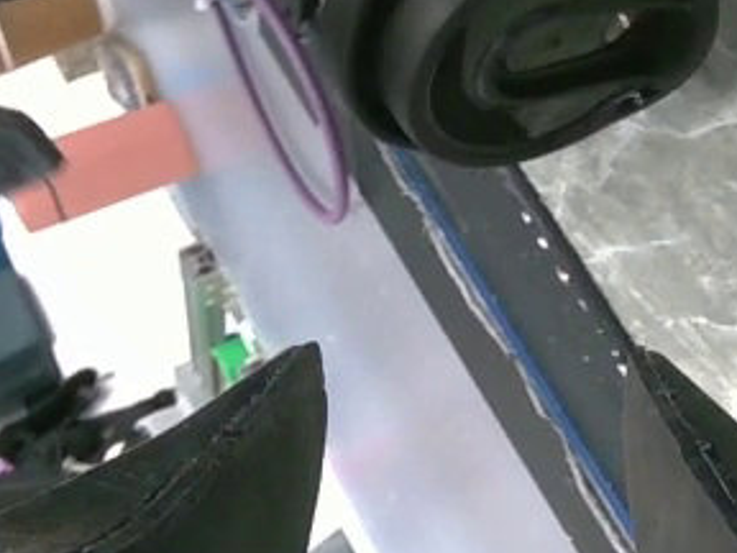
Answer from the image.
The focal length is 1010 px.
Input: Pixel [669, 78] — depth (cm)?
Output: about 22 centimetres
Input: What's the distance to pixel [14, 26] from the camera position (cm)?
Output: about 82 centimetres
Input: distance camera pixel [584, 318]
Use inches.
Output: about 13 inches
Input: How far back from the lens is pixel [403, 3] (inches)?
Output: about 7 inches
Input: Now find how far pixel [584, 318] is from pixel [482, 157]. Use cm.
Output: about 13 centimetres
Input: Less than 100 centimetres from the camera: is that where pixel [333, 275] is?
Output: yes
